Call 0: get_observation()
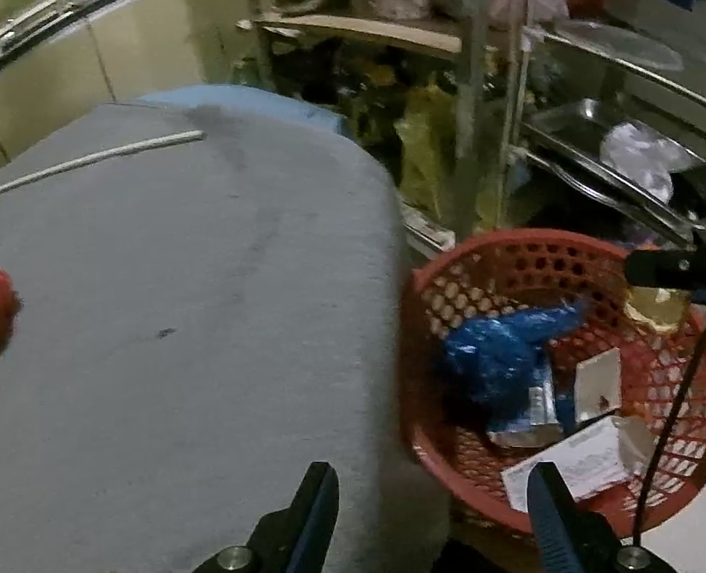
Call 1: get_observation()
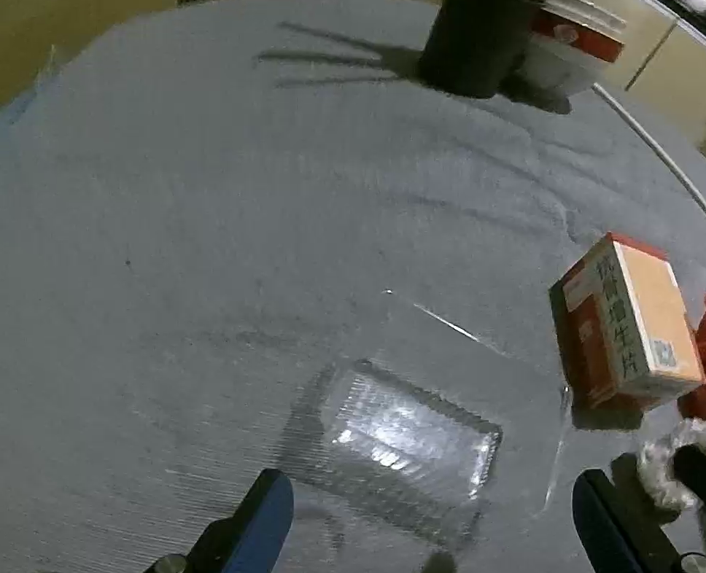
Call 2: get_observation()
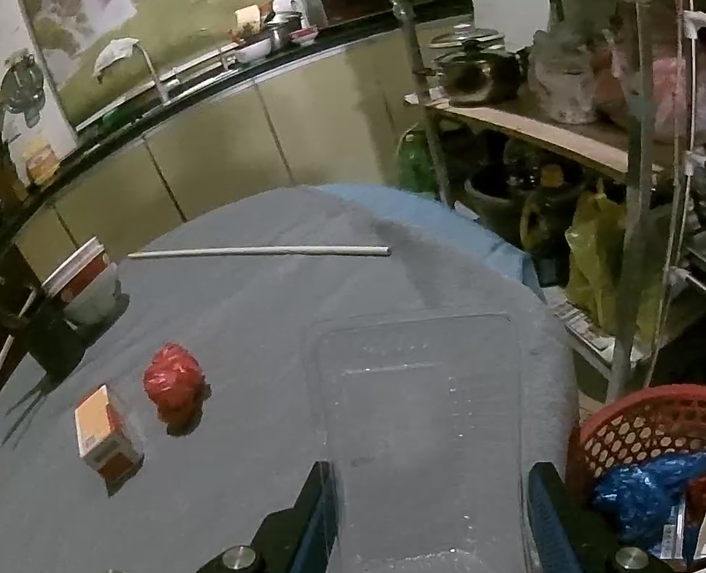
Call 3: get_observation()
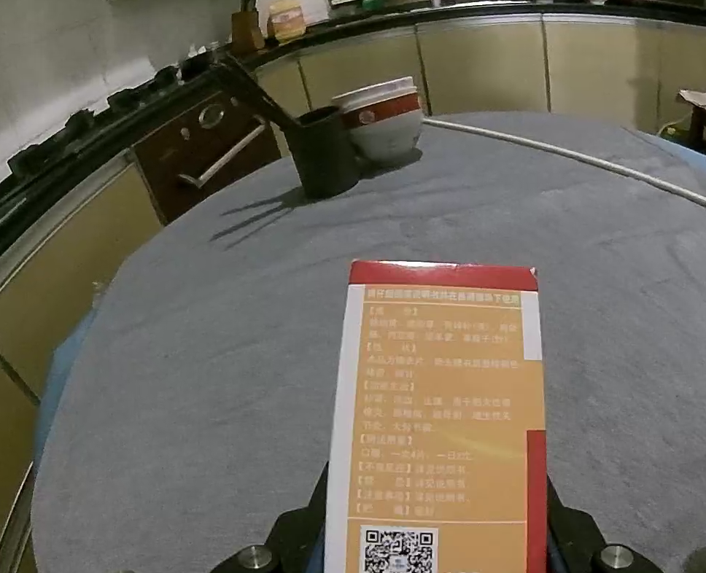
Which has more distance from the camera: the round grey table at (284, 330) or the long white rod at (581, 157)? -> the long white rod
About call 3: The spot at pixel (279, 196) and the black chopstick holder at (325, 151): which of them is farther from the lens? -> the spot at pixel (279, 196)
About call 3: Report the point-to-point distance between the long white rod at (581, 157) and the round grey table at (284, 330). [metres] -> around 0.420 m
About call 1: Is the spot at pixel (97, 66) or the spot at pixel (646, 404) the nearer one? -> the spot at pixel (646, 404)
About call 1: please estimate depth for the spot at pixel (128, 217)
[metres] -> around 0.207 m
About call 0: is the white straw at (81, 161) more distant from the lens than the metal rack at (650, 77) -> yes
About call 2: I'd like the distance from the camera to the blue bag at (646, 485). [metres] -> around 0.275 m
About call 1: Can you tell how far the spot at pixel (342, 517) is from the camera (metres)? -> around 0.148 m
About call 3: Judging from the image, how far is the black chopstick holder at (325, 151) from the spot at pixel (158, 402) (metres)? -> around 0.347 m
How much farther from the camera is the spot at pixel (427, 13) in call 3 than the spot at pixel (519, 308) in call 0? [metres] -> 0.947 m
